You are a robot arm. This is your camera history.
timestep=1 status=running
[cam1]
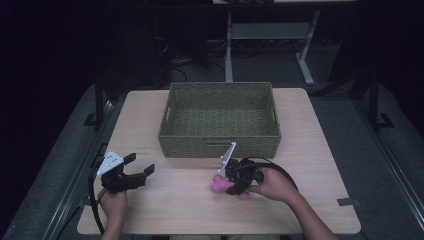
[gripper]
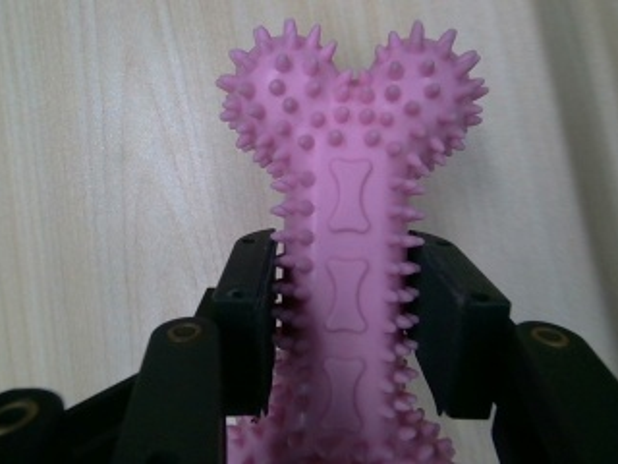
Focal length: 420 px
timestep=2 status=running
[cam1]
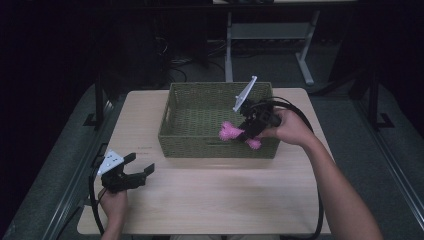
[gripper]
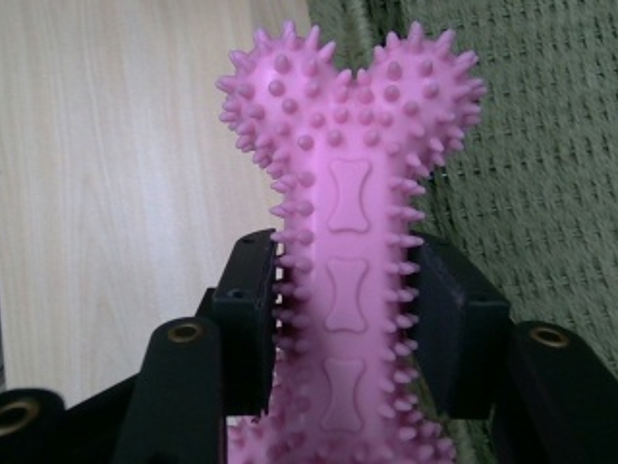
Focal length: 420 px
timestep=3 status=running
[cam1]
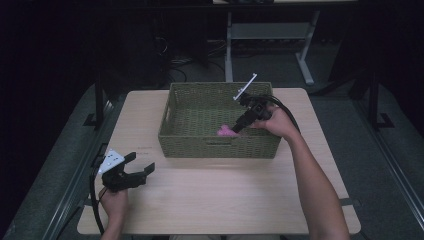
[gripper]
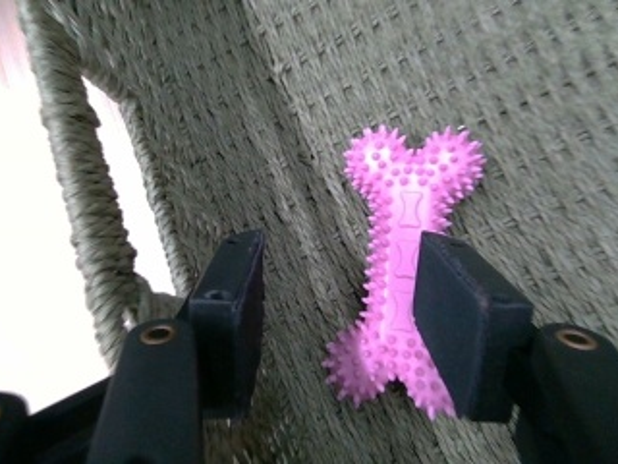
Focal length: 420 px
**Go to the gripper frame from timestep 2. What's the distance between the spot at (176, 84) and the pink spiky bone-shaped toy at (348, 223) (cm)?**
Approximately 26.0 cm

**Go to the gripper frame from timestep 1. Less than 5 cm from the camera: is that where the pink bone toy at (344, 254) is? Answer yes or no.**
No

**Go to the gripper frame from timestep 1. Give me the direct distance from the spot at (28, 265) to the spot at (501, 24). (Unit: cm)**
Approximately 17.1 cm

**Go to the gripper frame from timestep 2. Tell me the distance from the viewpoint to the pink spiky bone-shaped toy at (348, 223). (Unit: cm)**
Approximately 7.5 cm

